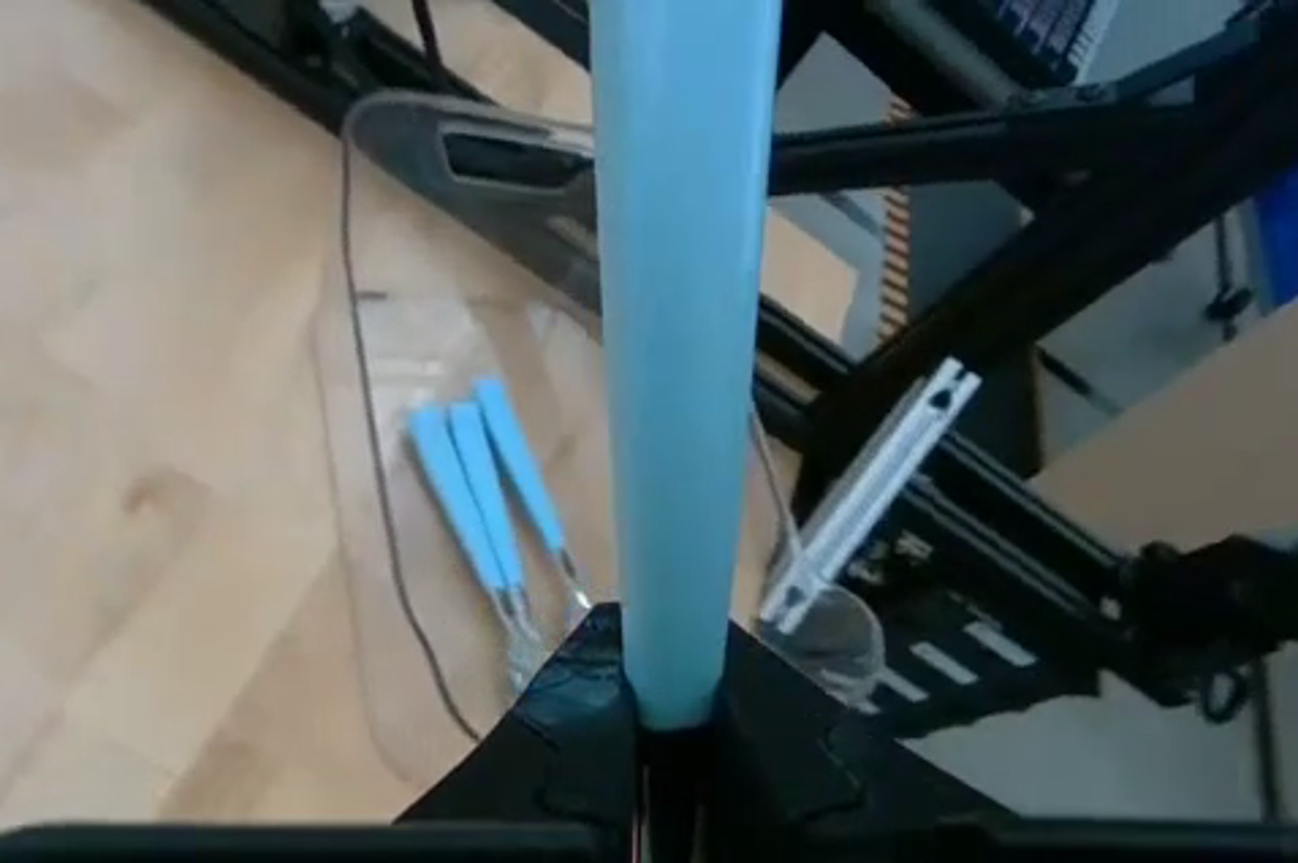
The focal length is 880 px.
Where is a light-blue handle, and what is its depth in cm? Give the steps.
Pixel: (492, 392)
Opposite edges: (483, 378), (555, 549)
Apparent span = √((555 − 483)² + (549 − 378)²) = 186 px
Physical span ≈ 8.7 cm
Distance from the camera = focal length × physical span ÷ apparent span = 880 × 8.7 ÷ 186 = 41.2 cm
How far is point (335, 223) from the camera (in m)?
0.433
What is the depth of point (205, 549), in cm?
33.7
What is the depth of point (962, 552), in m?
0.504
